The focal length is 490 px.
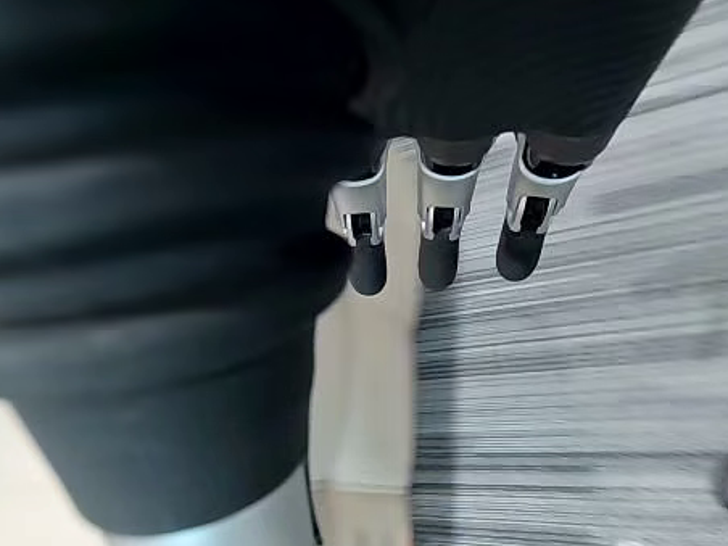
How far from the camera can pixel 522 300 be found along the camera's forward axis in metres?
0.60

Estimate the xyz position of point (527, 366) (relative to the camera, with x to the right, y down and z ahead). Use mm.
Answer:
(198, 113, 571)

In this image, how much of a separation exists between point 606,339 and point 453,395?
0.19 metres

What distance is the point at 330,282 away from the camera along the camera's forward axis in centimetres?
6.4

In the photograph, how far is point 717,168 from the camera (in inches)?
21.24

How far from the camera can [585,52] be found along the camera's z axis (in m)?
0.07

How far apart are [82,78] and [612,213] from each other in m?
0.64

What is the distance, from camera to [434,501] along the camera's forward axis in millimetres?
568

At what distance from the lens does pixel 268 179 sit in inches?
2.10

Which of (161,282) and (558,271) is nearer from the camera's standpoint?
(161,282)

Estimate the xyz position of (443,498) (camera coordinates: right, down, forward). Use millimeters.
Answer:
(96, 274, 564)

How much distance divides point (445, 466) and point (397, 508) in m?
0.08

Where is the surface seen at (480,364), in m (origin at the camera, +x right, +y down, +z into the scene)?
(0.148, 0.116, 0.600)

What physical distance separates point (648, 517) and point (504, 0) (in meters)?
0.56

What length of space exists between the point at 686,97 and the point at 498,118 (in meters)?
0.65

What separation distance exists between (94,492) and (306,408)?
2.6cm

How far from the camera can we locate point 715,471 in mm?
440

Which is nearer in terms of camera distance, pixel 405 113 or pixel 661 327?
pixel 405 113

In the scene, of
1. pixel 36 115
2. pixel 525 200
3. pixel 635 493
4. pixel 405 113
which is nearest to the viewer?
pixel 36 115

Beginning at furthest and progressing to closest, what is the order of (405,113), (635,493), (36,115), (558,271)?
(558,271)
(635,493)
(405,113)
(36,115)

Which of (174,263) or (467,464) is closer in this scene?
(174,263)

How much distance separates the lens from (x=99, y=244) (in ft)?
0.16

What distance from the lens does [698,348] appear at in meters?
0.49
